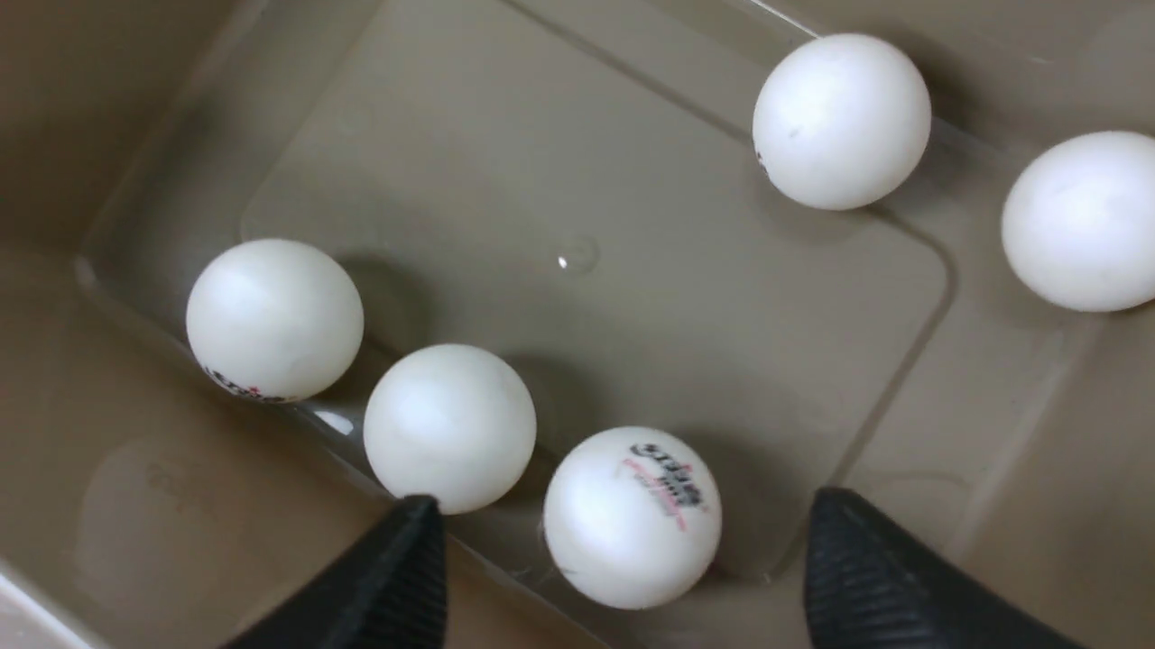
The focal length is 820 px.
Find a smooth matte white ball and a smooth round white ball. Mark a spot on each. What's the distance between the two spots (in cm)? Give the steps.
Smooth matte white ball: at (1080, 201), depth ≈ 17.9 cm
Smooth round white ball: at (844, 100), depth ≈ 18.1 cm
Offset across the image ≈ 5.6 cm
Depth offset = 18.1 - 17.9 = 0.2 cm
Distance = sqrt(offset across the image^2 + depth offset^2) = sqrt(5.6^2 + 0.2^2) = 5.6 cm
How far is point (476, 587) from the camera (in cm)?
20.2
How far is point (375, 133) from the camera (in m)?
0.231
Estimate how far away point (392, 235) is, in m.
0.226
